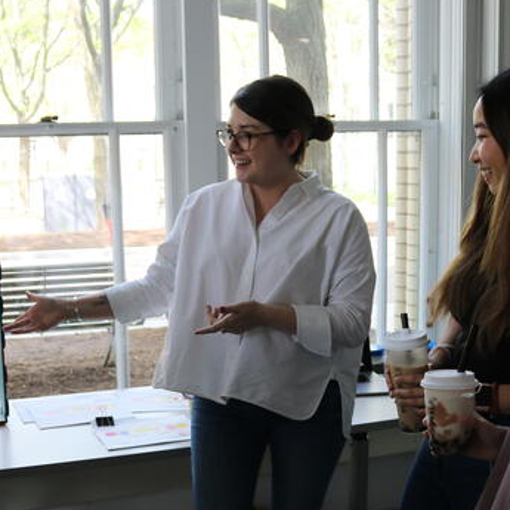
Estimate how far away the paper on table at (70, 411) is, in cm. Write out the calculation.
Opposite edges: (26, 420), (125, 406)
Actual size ≈ 29.2 cm
Size in the image = √((125 − 26)² + (420 − 406)²) = 100 px
Focal length ≈ 870 px
Distance from the camera = focal length × actual size ÷ size in the image = 870 × 29.2 ÷ 100 = 254.0 cm
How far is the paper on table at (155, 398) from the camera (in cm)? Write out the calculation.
Opposite edges: (122, 401), (188, 399)
Actual size ≈ 19.9 cm
Size in the image = √((188 − 122)² + (401 − 399)²) = 66 px
Distance from the camera = focal length × actual size ÷ size in the image = 870 × 19.9 ÷ 66 = 262.3 cm
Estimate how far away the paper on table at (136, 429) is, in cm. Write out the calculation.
Opposite edges: (95, 436), (190, 424)
Actual size ≈ 25.5 cm
Size in the image = √((190 − 95)² + (436 − 424)²) = 96 px
Distance from the camera = focal length × actual size ÷ size in the image = 870 × 25.5 ÷ 96 = 231.1 cm
